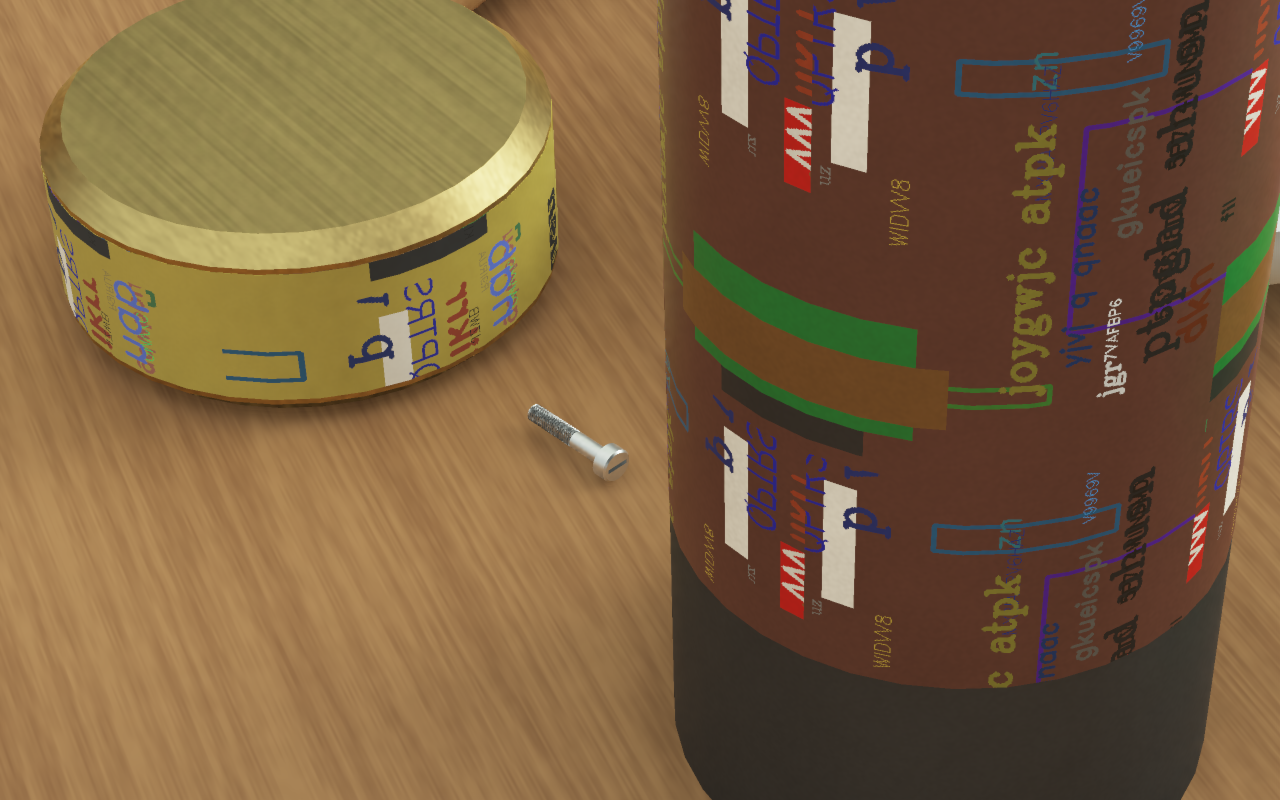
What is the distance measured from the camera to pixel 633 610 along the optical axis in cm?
43.4

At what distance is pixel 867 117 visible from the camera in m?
0.313

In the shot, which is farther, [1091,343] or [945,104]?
[1091,343]

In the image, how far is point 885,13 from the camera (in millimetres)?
304

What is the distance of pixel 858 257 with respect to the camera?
32.5 centimetres

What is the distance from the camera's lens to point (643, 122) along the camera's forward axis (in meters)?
0.536

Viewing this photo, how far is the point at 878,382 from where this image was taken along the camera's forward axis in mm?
336

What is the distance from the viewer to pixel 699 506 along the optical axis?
1.221ft

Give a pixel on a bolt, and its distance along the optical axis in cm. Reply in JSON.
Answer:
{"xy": [601, 456], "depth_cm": 45.4}

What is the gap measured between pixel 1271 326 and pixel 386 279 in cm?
14.8

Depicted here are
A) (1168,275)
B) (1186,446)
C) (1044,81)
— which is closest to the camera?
(1044,81)

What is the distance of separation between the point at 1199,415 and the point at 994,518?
2.8cm

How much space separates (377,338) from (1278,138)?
0.568ft

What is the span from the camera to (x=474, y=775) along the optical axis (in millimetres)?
409

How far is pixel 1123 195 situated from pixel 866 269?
30mm

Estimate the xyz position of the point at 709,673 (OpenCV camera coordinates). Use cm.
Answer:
(0.9, 3.7, 38.9)

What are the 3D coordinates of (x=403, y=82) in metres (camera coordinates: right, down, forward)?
(-0.039, -0.053, 0.484)

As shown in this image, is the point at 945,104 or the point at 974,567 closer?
the point at 945,104
